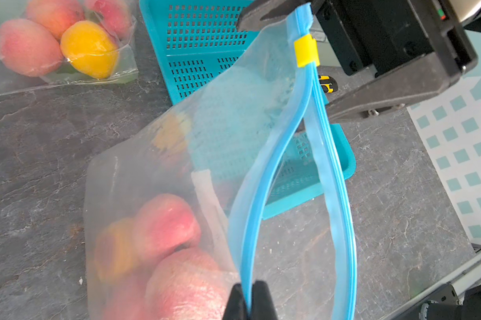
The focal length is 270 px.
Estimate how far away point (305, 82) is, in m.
0.116
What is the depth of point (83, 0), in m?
0.404
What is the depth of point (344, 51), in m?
0.187
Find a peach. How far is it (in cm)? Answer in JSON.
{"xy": [28, 49], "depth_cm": 34.4}
